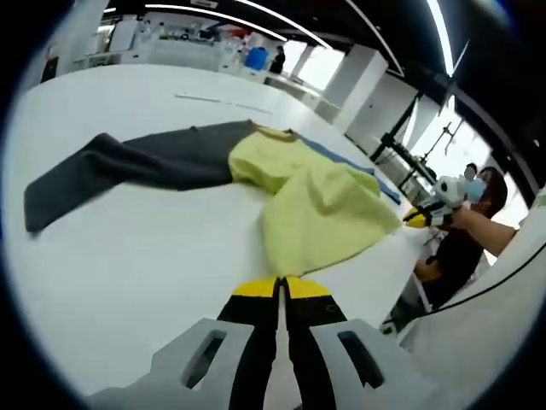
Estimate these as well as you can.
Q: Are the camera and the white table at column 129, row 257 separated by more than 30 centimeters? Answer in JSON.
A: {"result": false}
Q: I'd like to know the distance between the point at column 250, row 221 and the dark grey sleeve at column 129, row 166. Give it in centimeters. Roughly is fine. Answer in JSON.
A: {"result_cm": 16}
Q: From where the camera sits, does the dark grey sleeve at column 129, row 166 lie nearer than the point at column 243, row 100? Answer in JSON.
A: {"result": true}
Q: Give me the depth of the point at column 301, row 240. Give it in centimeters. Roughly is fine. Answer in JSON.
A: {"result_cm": 20}
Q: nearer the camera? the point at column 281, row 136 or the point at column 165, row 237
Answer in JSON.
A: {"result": "point at column 165, row 237"}
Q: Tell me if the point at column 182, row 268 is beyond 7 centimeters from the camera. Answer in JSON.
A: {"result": true}
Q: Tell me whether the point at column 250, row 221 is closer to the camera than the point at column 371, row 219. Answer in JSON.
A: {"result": true}
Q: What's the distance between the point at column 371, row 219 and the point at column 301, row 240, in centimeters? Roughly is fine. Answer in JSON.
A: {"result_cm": 17}
